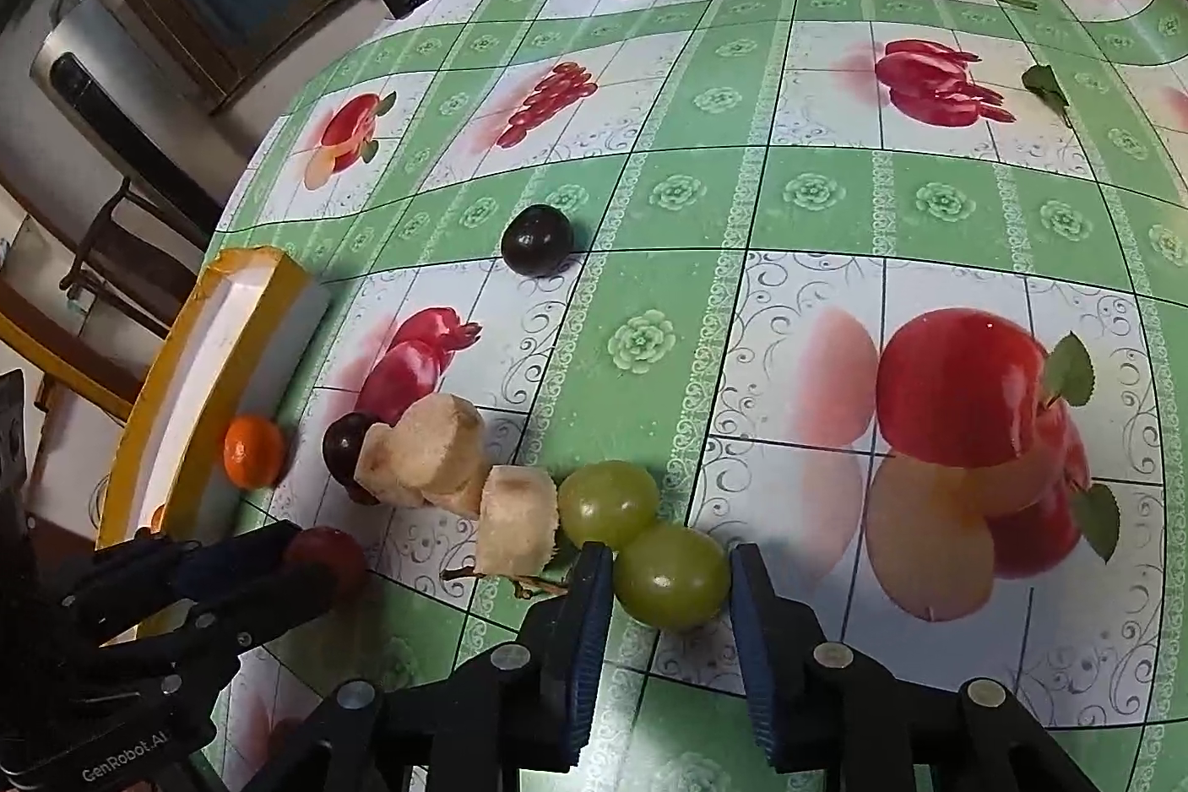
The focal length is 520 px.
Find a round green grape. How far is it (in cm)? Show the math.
Location: (674, 577)
Edges: (664, 628), (679, 526)
Size in the image = √((679 - 664)² + (628 - 526)²) = 103 px
Actual size ≈ 2.4 cm
Distance from the camera = focal length · actual size / size in the image = 520 · 2.4 / 103 = 12.1 cm
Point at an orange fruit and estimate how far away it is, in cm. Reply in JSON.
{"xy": [256, 447], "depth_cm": 18.3}
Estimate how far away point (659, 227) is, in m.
0.184
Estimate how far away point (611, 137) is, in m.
0.218
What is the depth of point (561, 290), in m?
0.186
